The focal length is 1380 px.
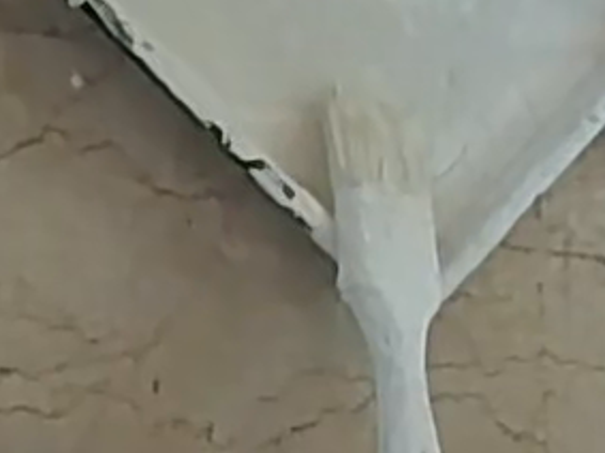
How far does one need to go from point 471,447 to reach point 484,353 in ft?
0.114

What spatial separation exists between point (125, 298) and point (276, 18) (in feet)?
0.363

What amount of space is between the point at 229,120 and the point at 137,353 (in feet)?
0.293

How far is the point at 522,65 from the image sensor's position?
19.10 inches

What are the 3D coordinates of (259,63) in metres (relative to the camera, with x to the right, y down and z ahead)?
(-0.014, -0.055, 0.469)

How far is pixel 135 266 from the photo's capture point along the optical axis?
48.7cm

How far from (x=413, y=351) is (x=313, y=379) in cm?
8.2

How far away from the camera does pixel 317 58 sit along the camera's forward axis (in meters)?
0.471

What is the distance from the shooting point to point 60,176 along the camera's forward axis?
0.485 metres

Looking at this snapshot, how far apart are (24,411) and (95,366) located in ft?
0.095

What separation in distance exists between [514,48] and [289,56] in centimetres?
8.0

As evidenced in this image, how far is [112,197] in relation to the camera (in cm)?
48.7

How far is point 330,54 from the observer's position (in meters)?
0.473

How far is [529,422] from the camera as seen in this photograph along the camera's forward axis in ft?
1.657

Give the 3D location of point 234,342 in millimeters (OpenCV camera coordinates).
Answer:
(-24, 42, 492)

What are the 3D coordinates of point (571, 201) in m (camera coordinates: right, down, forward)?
(0.100, -0.009, 0.511)

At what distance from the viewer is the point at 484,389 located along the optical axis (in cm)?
50.2

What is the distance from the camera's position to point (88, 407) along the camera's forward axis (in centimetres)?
48.5
